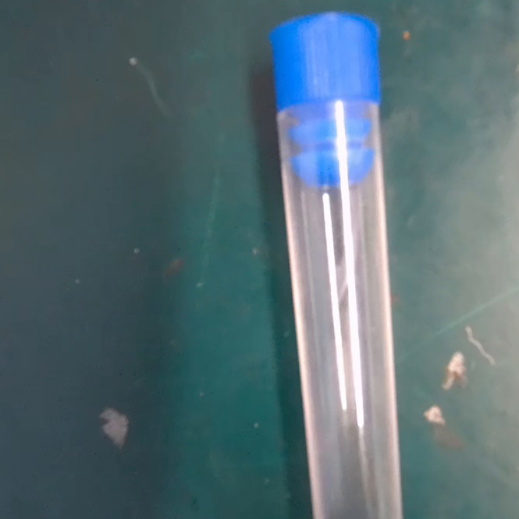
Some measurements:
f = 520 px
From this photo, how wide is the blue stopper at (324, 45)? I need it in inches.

0.6 in.

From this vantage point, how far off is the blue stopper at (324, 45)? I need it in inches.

2.8 in.

